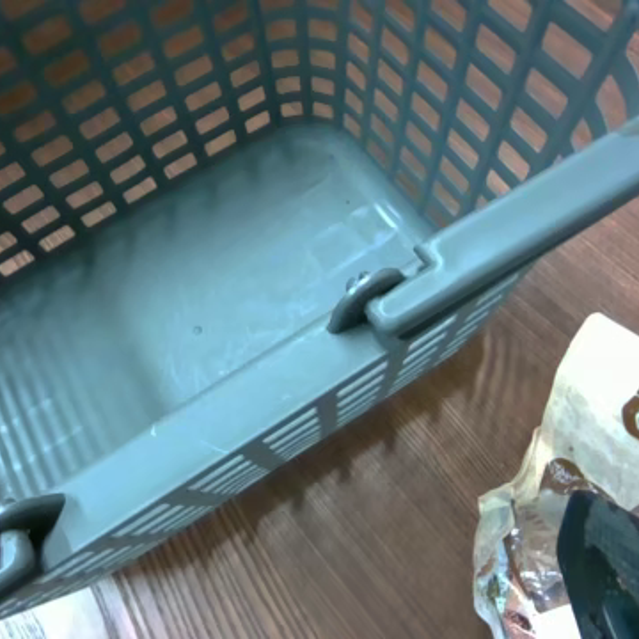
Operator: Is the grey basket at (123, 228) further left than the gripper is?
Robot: Yes.
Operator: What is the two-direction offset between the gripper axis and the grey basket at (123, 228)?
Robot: Left 11.6 centimetres, down 6.0 centimetres.
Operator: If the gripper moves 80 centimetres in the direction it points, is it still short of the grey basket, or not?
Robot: No.
